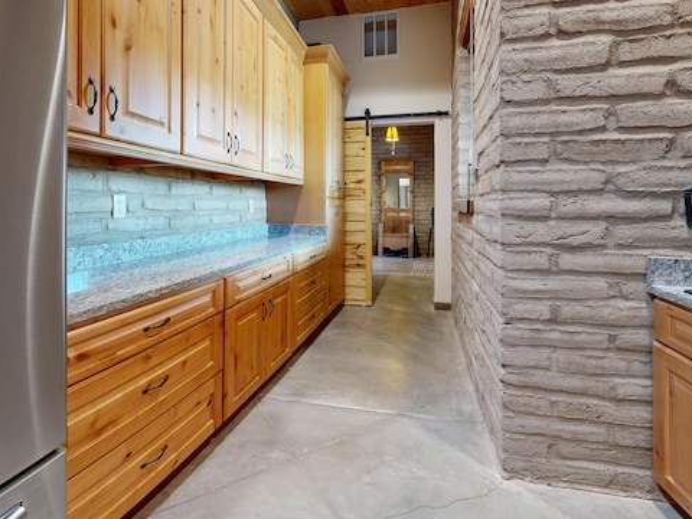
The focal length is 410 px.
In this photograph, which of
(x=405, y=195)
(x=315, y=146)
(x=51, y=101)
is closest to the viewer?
(x=51, y=101)

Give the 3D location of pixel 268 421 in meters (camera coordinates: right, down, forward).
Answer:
(-0.40, 0.85, 2.16)

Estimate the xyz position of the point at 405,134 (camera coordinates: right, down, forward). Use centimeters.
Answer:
(148, -306, 1004)

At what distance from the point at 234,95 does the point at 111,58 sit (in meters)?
1.03

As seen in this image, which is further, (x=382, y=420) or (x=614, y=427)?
(x=382, y=420)

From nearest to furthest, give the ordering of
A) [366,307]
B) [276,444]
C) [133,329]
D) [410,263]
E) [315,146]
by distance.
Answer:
1. [133,329]
2. [276,444]
3. [315,146]
4. [366,307]
5. [410,263]

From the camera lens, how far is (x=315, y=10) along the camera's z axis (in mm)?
4856

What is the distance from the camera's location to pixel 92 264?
1869mm

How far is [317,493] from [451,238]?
3.28m

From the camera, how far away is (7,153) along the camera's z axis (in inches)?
25.8

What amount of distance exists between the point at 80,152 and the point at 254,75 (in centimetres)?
143

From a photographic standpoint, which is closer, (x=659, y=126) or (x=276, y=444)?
(x=659, y=126)

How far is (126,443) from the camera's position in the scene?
53.9 inches

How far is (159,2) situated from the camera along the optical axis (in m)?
1.87

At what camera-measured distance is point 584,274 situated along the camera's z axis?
1.57m

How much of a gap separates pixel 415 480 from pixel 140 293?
1.29m

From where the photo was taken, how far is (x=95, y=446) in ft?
4.08

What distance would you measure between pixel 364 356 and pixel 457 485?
1.55 m

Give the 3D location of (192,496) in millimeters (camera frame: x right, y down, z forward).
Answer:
(-594, 919, 1598)

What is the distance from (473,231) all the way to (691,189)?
1170mm

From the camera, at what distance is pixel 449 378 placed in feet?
8.92

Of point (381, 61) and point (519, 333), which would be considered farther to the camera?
point (381, 61)

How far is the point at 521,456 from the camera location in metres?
1.66
